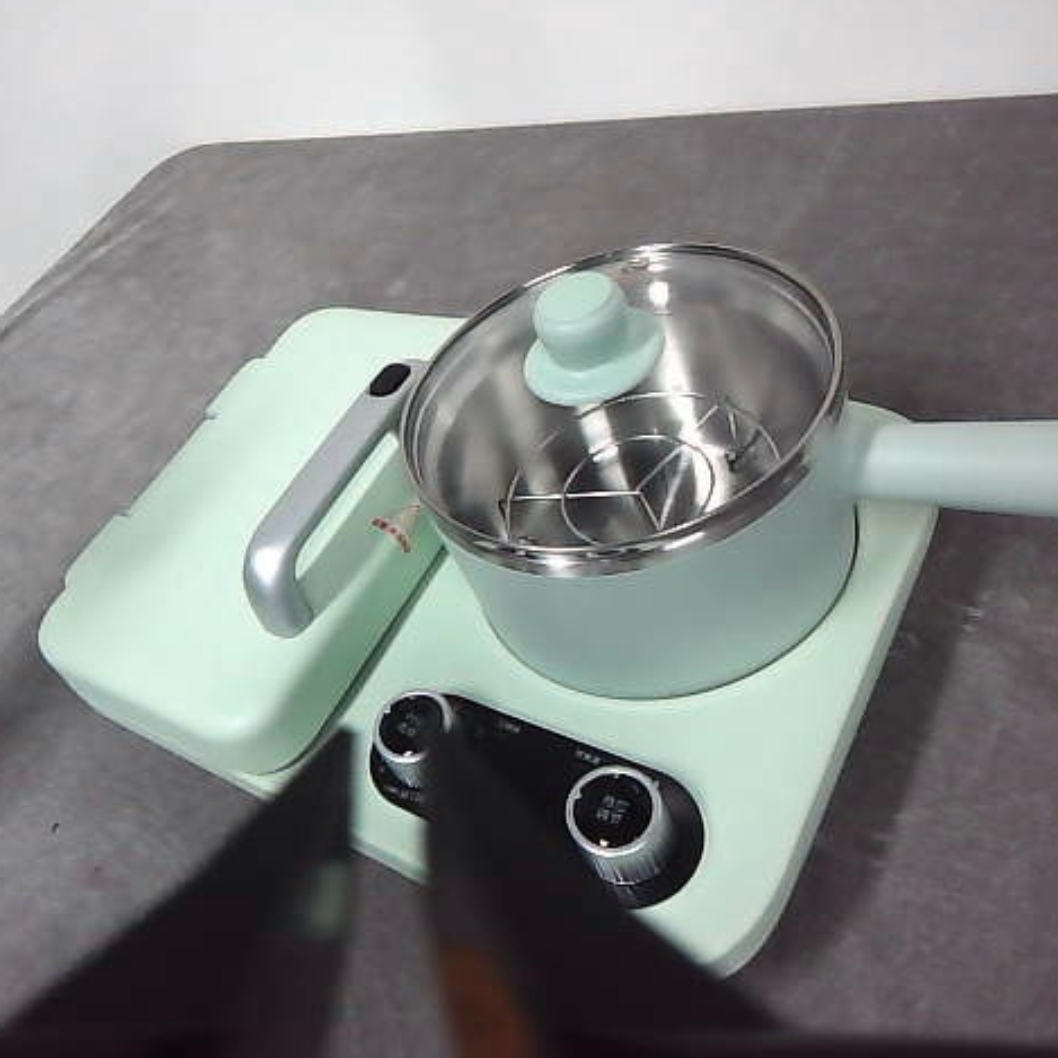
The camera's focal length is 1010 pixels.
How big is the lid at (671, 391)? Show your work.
Actual span ~ 15.3 cm
Endpoints: (416, 482), (837, 333)
Apparent span = sqrt((837 - 416)**2 + (482 - 333)**2) = 447 px
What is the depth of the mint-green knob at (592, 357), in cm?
33.7
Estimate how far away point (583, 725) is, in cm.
38.5
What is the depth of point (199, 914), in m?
0.08
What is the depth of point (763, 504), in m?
0.32
